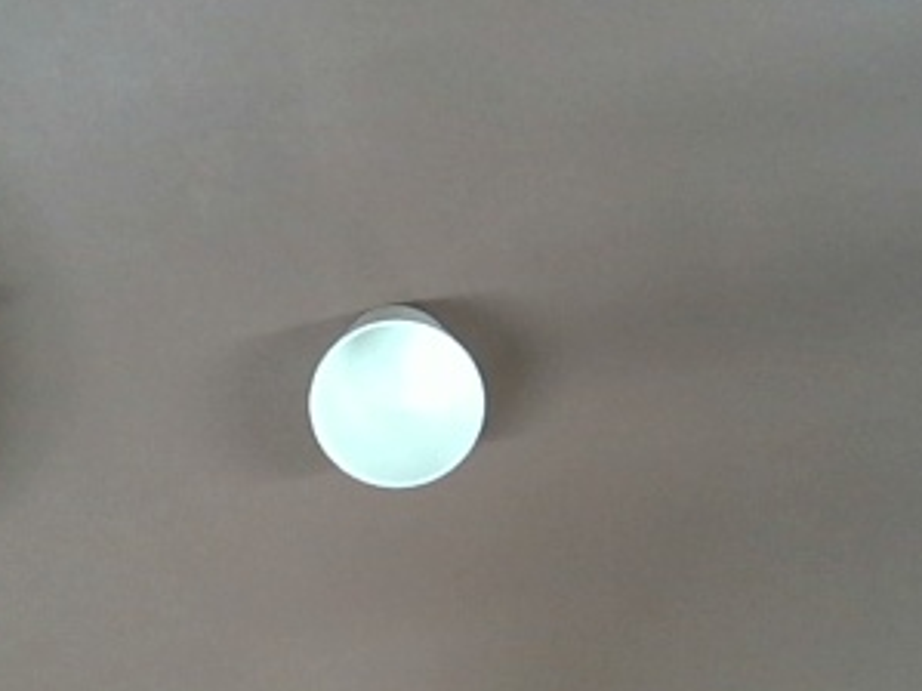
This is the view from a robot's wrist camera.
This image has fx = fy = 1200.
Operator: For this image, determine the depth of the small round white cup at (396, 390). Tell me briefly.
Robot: About 0.524 meters from the camera.
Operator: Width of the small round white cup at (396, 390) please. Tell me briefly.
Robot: Close to 0.075 meters.
